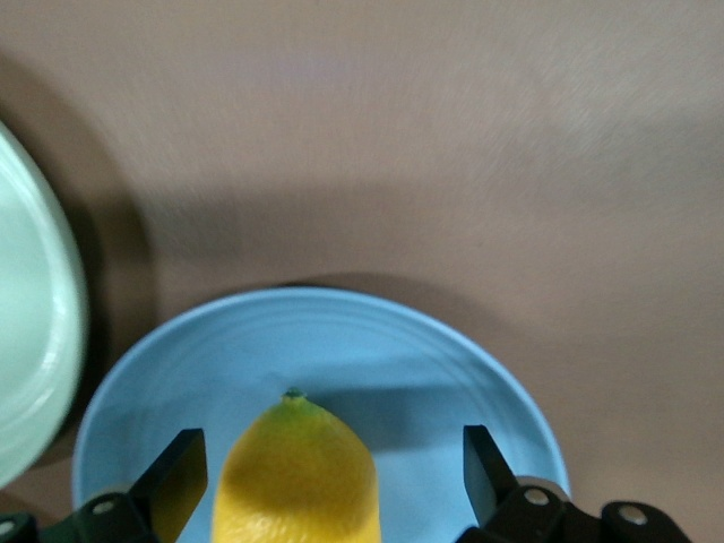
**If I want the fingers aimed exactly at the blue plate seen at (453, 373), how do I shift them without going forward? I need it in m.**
0.044 m to the right, then 0.021 m up

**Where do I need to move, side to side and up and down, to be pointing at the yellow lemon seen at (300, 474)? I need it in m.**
0.010 m to the left, then 0.001 m down

